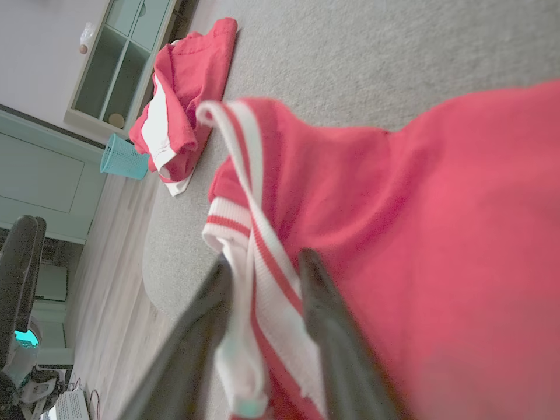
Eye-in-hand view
Operator: dist the spot at pixel column 382, row 51 to the spot at pixel column 325, row 308 (inches)? A rough figure will do.
Robot: Around 5 in, point to point.
Operator: Which is nearer in depth, the spot at pixel column 263, row 74 or the spot at pixel column 262, row 238?
Robot: the spot at pixel column 262, row 238
Operator: Checking: how far is the spot at pixel column 382, row 51 from my camera right now (inches)? A rough figure will do.
Robot: About 6 in.
Operator: Measure the spot at pixel column 289, row 237 to the spot at pixel column 392, row 102, straight line. Use inches. A rough figure will do.
Robot: The distance is about 3 in.
Operator: Give me the depth of the spot at pixel column 325, row 308. Use inches. A rough figure will do.
Robot: Its depth is about 3 in.
Operator: Tell me how far into the scene the spot at pixel column 289, row 237 sits, measured from the camera. Use inches. A rough figure will do.
Robot: Depth: 4 in.
Operator: I want to know how far the spot at pixel column 392, row 102 is from the camera. Use inches. A rough figure will do.
Robot: Around 5 in.
